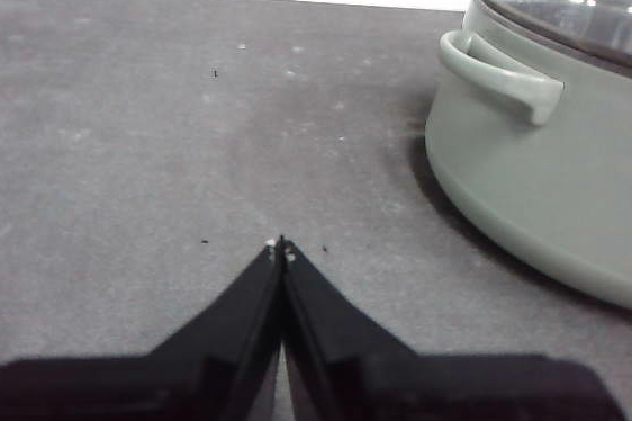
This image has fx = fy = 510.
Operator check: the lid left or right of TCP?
right
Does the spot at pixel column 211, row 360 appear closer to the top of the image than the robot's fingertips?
No.
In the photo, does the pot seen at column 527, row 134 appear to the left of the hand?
No.
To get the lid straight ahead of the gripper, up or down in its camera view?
up
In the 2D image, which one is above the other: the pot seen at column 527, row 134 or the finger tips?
The pot seen at column 527, row 134.
